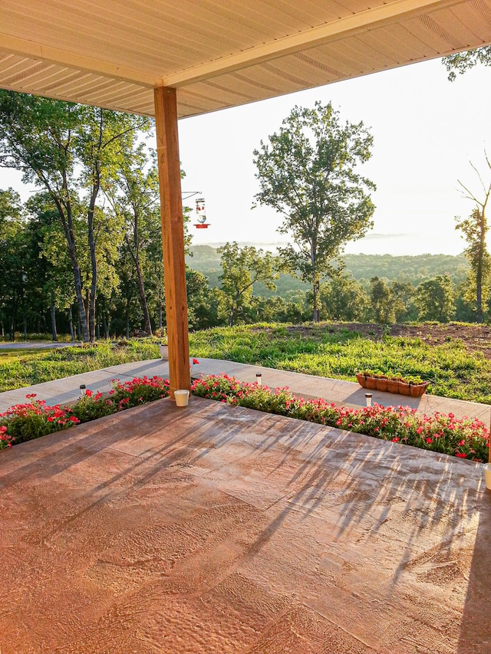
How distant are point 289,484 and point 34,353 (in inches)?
444

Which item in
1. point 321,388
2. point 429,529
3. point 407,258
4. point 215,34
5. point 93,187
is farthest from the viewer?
point 407,258

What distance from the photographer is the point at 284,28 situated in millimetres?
3092

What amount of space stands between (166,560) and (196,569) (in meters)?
0.16

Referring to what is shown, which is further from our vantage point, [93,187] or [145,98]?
[93,187]

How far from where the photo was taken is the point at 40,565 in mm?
2213

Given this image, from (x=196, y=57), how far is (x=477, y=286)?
12.2 metres

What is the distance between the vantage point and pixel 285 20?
296cm

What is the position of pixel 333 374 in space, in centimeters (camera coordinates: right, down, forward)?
(119, 65, 659)

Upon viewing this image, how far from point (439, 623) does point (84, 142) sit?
41.5 ft

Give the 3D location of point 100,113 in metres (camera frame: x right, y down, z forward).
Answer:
(-3.55, -5.21, 11.86)

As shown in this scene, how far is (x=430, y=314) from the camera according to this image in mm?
19641

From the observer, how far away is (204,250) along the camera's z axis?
21078 millimetres

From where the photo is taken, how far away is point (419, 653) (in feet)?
5.41

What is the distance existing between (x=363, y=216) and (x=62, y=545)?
14.1 metres

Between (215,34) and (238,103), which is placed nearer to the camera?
(215,34)

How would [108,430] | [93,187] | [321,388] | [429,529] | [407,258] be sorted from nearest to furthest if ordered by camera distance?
[429,529] → [108,430] → [321,388] → [93,187] → [407,258]

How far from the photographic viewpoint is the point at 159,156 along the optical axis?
439cm

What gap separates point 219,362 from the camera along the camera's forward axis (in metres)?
7.35

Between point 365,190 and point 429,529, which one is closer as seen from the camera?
point 429,529

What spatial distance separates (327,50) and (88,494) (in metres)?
3.26

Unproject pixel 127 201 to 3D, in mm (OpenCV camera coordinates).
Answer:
(-3608, -3854, 14875)

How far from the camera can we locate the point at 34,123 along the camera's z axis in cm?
1192
